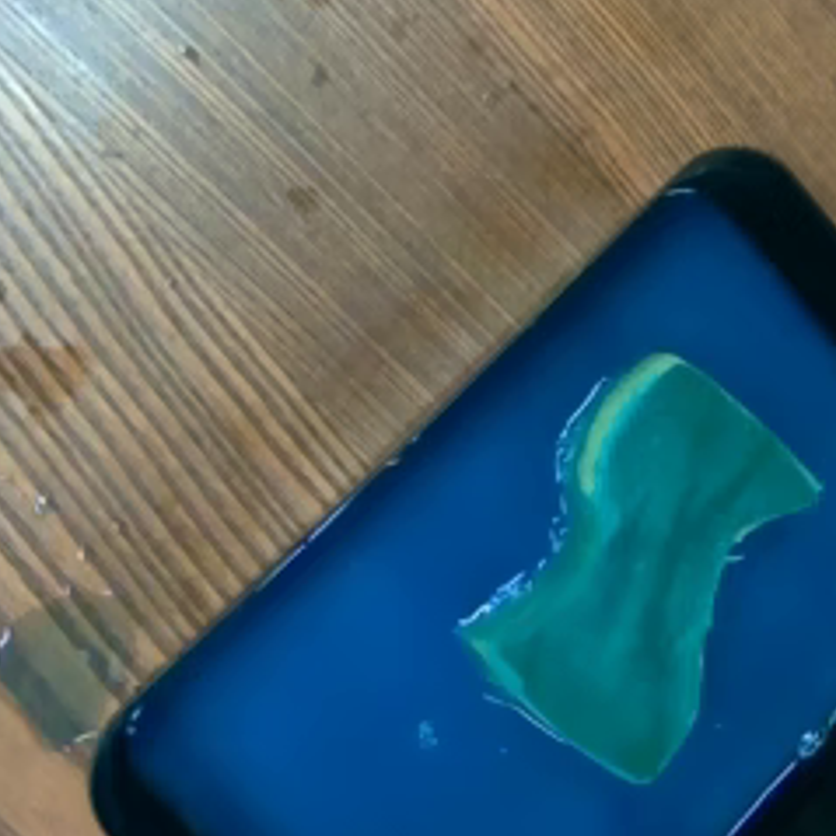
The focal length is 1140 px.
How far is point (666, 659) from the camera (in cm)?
35.2
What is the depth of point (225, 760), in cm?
34.2
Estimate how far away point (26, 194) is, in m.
0.338
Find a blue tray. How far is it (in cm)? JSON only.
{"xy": [760, 190], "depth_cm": 35.5}
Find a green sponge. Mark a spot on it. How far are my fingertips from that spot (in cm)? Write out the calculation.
Where the fingertips would meet: pixel (423, 708), depth ≈ 9.5 cm
Green sponge: pixel (648, 547), depth ≈ 34.6 cm
Ahead = object depth - fingertip depth = 34.6 - 9.5 = 25.1 cm
Right of the fingertips ≈ 6.6 cm
Down from the fingertips ≈ 4.0 cm
Distance = sqrt(ahead^2 + right^2 + down^2) = sqrt(25.1^2 + 6.6^2 + 4.0^2) = 26.3 cm
